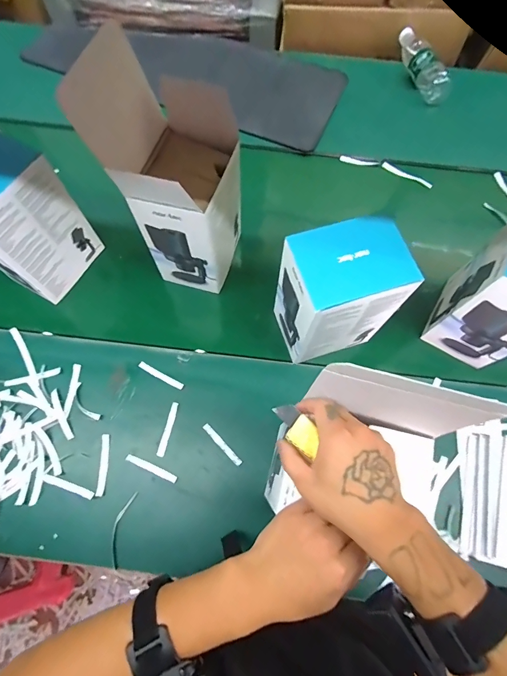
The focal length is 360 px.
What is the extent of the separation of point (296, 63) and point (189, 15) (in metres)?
0.51

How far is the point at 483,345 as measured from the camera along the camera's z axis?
58.3 cm

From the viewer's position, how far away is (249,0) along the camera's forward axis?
112.9 cm

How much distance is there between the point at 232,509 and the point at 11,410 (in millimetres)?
399

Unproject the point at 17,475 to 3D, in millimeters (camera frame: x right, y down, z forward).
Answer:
(-373, 218, 566)

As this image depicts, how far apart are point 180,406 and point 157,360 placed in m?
0.09

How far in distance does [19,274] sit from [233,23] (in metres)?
1.14

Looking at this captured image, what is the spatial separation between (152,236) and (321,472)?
437 millimetres

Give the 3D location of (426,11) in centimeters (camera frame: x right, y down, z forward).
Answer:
(43.4, -81.7, 89.4)

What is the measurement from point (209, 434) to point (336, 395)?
31.5 centimetres

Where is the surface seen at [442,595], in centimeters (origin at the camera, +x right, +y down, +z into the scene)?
(13.4, 18.3, 25.4)

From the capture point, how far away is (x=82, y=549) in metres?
0.54

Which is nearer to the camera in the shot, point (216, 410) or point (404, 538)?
point (404, 538)

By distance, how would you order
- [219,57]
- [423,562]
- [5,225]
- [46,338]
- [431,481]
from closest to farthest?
[423,562] < [5,225] < [431,481] < [46,338] < [219,57]

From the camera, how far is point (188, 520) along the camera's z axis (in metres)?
0.55

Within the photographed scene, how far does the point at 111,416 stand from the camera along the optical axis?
60.4cm

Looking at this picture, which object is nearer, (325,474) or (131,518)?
(325,474)

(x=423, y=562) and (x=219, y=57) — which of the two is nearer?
(x=423, y=562)

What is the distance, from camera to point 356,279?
0.45 meters

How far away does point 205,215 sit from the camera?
48.7 cm

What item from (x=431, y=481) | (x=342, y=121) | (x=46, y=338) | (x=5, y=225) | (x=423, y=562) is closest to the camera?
(x=423, y=562)

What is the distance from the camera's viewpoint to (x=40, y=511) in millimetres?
549

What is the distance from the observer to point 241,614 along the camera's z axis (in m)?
0.30
